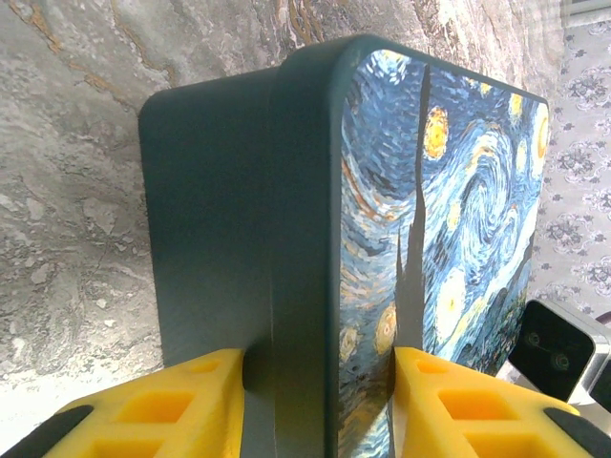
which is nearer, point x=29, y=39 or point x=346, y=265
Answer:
point x=346, y=265
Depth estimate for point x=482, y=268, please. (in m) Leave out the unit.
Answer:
0.133
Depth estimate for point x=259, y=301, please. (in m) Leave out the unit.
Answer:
0.081
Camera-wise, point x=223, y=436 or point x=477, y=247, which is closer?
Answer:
point x=223, y=436
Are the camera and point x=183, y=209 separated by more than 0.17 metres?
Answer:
No
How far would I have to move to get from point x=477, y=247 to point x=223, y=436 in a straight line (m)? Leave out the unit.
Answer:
0.096
